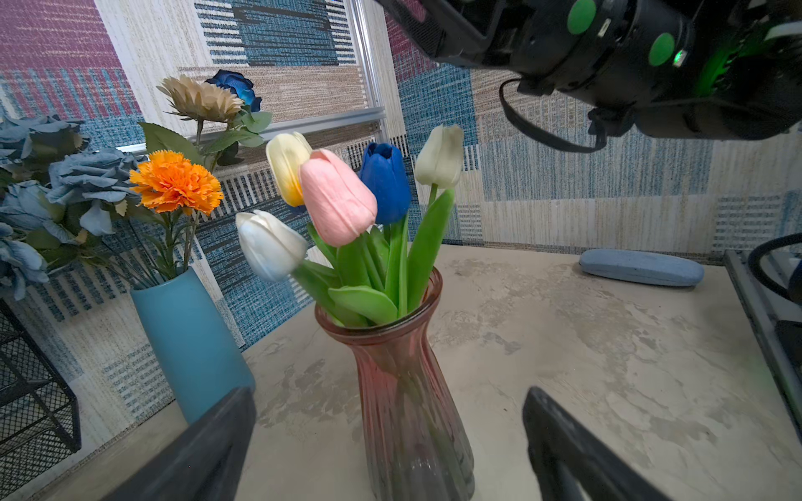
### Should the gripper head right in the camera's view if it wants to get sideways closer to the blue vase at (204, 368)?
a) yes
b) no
b

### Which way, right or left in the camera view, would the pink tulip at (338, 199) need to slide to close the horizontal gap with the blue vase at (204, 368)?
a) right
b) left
b

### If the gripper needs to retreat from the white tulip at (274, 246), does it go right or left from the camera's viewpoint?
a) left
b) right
b

